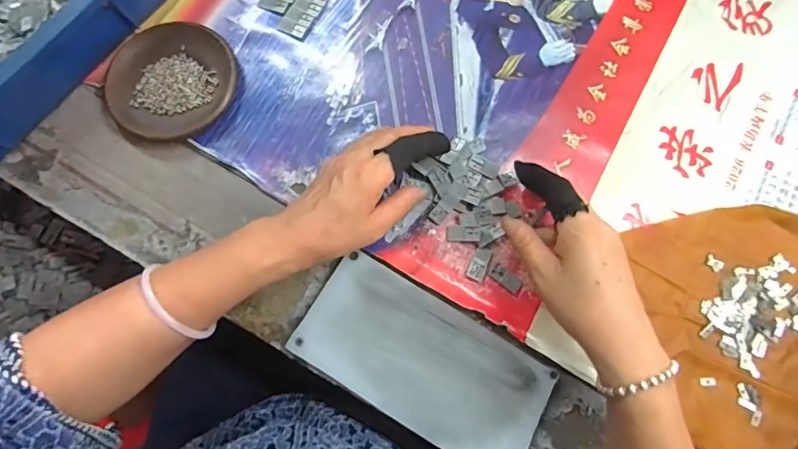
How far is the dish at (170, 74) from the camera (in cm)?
42.4
